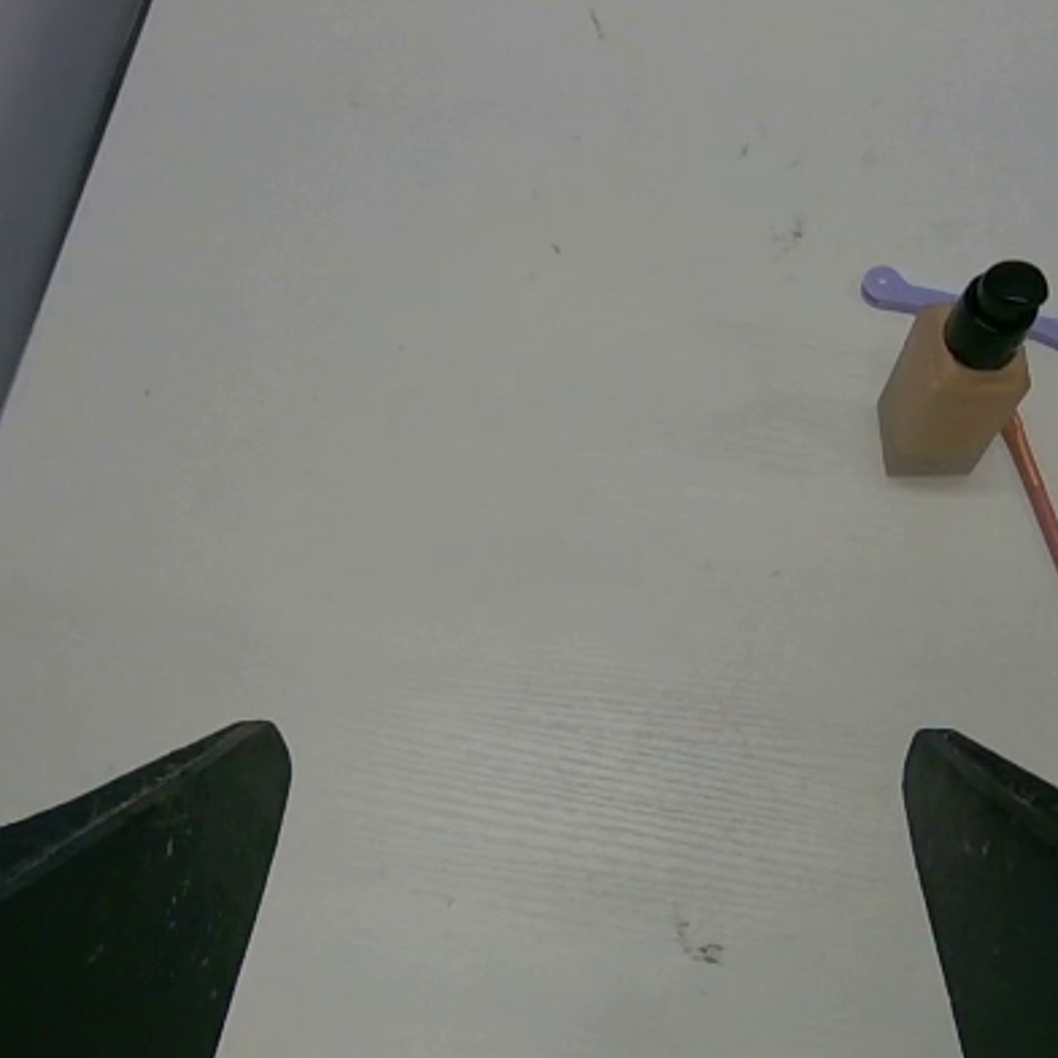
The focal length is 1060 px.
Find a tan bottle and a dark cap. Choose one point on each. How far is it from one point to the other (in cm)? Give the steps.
Tan bottle: at (959, 379), depth ≈ 31.8 cm
Dark cap: at (989, 325), depth ≈ 29.9 cm
Offset in the image plane ≈ 1.1 cm
Depth offset = 31.8 - 29.9 = 1.9 cm
Total distance = √(offset in the image plane² + depth offset²) = √(1.1² + 1.9²) = 2.2 cm
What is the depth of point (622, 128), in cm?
42.6
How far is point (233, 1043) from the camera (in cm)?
32.3
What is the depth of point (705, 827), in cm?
34.3
